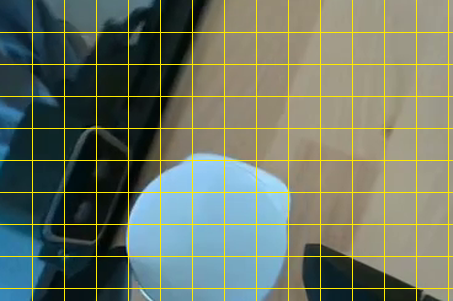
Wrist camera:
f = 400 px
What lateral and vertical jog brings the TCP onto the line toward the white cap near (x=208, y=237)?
0.5 cm left and 1.1 cm up, roughly.
